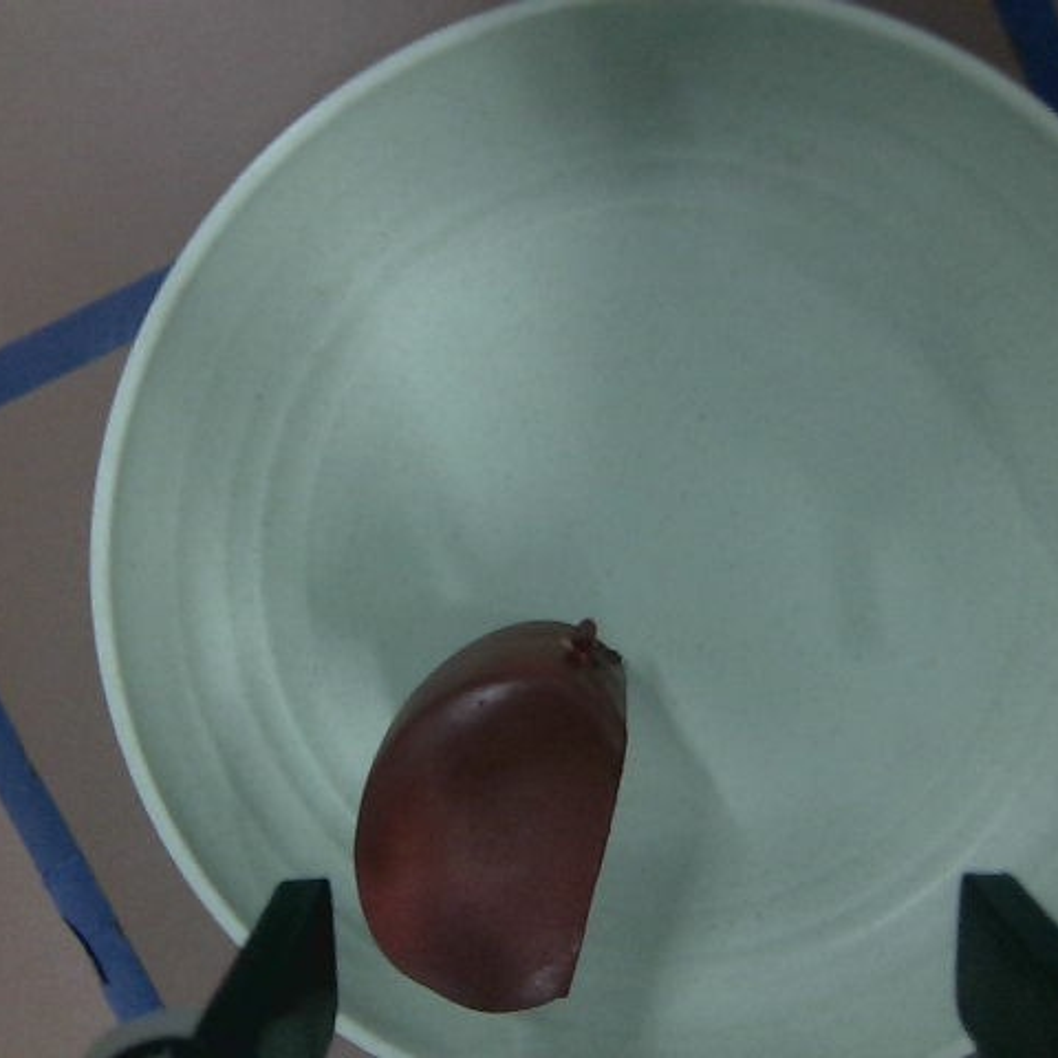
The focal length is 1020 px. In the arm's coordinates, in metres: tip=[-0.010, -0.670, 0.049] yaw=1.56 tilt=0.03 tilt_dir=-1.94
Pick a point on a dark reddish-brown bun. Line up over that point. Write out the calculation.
Dark reddish-brown bun: pixel (494, 818)
Spot straight below the gripper: (628, 806)
Error right in the picture ≈ -0.022 m
Error up in the picture ≈ 0.013 m
Picture right, in the arm's axes = (cos(yaw), sin(yaw)) = (cos(1.56), sin(1.56)) = (0.011, 1.000)
Picture up, in the arm's axes = (-sin(yaw), cos(yaw)) = (-1.000, 0.011)
Move = error right × picture right + error up × picture up = -0.022 × (0.011, 1.000) + 0.013 × (-1.000, 0.011) = (-0.013, -0.022) m
Target = tip + move = (-0.010, -0.670) + (-0.013, -0.022) = (-0.023, -0.692) m
Distance to move = √((-0.013)² + (-0.022)²) = 0.026 m
Lined up to begin with (within 0.02 m)? 0.026 ≥ 0.02, so no
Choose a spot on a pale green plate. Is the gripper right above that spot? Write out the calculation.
Pale green plate: pixel (732, 397)
Spot straight below the gripper: (628, 806)
Error right in the picture ≈ 0.020 m
Error up in the picture ≈ 0.080 m
Picture right, in the arm's axes = (cos(yaw), sin(yaw)) = (cos(1.56), sin(1.56)) = (0.011, 1.000)
Picture up, in the arm's axes = (-sin(yaw), cos(yaw)) = (-1.000, 0.011)
Move = error right × picture right + error up × picture up = 0.020 × (0.011, 1.000) + 0.080 × (-1.000, 0.011) = (-0.080, 0.021) m
Target = tip + move = (-0.010, -0.670) + (-0.080, 0.021) = (-0.090, -0.649) m
Distance to move = √((-0.080)² + 0.021²) = 0.083 m
Lined up (within 0.02 m)? 0.083 ≥ 0.02, so no
